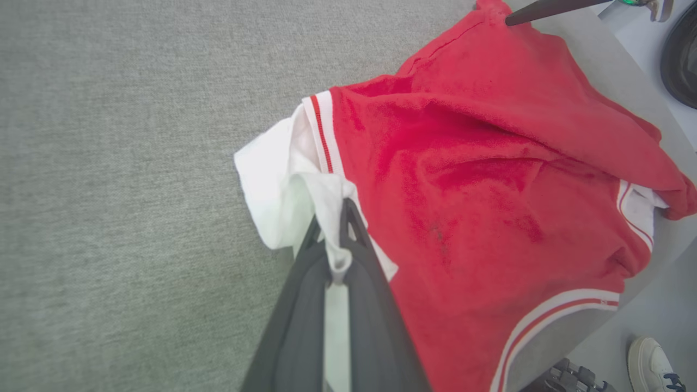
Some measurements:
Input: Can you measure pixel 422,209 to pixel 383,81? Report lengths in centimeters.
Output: Approximately 8.9 cm.
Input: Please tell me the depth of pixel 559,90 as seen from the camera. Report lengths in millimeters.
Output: Approximately 249 mm.
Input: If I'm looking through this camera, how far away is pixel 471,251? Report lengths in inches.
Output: Approximately 6.5 in.
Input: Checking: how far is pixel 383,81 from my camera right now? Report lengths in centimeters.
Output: Approximately 17.8 cm.
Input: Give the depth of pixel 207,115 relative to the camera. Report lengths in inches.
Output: Approximately 5.6 in.
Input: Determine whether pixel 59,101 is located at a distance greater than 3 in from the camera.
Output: Yes.
